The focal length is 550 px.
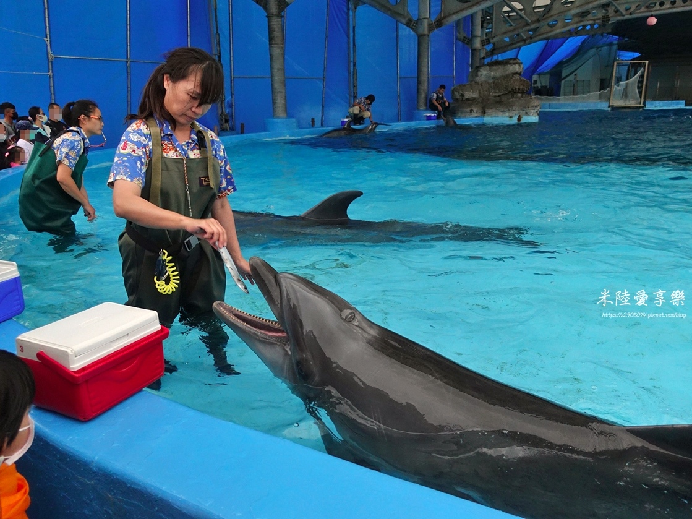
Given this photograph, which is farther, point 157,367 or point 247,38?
point 247,38

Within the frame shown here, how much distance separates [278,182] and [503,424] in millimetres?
9290

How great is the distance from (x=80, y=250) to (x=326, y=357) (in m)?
4.57

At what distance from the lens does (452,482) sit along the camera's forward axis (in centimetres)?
201

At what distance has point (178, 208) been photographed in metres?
2.68

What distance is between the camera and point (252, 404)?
3.03 meters

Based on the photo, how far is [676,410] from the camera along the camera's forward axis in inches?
122

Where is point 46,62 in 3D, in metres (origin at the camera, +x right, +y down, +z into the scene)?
(-7.26, -4.76, 13.33)

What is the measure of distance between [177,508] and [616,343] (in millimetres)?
3355

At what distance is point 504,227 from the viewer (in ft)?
23.2

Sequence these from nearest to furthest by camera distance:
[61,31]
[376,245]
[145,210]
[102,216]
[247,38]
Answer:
[145,210] → [376,245] → [102,216] → [61,31] → [247,38]

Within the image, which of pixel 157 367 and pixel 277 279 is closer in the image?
pixel 157 367

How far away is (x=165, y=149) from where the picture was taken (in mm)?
2609

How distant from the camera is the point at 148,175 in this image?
2.59 metres

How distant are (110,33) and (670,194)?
14.2 meters

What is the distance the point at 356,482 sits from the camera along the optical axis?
4.64 feet

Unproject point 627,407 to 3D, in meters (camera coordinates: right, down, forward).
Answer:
(1.59, 0.83, 3.09)

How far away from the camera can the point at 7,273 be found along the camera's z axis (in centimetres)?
253

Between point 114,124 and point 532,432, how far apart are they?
16.0 meters

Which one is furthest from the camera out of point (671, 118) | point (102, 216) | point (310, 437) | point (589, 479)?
point (671, 118)

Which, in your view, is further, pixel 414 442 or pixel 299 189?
pixel 299 189

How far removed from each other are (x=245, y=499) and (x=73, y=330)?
0.89 m

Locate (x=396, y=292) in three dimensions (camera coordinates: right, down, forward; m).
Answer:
(0.44, 0.29, 4.81)
